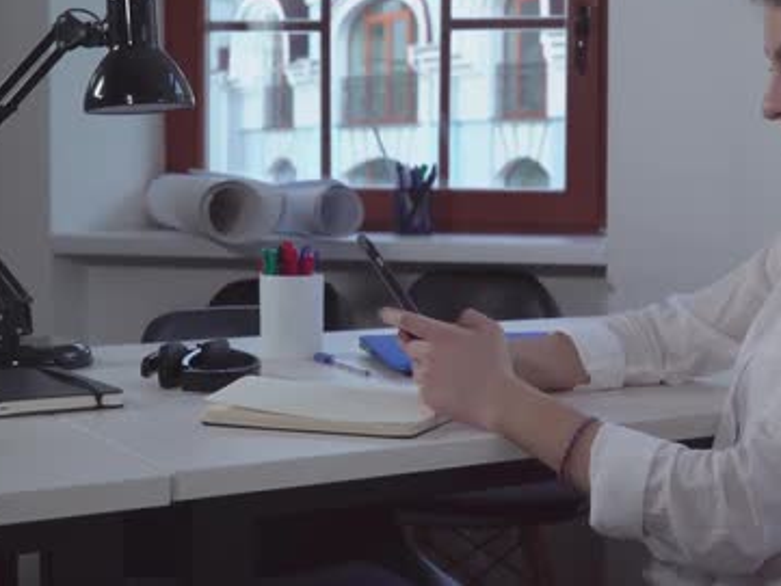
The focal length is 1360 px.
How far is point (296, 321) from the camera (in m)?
1.79
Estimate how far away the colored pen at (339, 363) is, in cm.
174.3
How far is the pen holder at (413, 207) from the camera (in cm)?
322.9
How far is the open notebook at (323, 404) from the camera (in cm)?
135.2
